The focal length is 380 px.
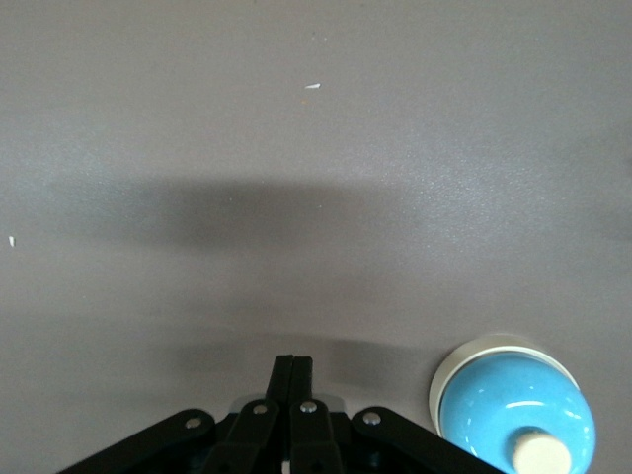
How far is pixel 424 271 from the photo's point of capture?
6.86 inches

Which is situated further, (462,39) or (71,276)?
(71,276)

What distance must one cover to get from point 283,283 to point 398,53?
0.115 meters

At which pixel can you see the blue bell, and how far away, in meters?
(513,407), 0.151 meters

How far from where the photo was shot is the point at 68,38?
177 mm

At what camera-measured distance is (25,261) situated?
0.188 metres

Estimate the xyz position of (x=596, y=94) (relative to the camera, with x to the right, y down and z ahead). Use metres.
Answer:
(0.119, -0.062, 0.162)

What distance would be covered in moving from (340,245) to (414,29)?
10.0 cm

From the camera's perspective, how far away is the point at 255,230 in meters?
0.179

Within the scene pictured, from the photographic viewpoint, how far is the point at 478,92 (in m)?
0.166

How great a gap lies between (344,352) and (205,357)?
0.067m

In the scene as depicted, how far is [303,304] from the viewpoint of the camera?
0.590 feet

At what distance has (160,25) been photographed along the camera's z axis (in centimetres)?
17.4

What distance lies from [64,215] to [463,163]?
7.49 inches

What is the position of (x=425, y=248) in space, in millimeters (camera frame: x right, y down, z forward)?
(48, 4, 173)

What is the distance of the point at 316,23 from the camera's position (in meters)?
0.168
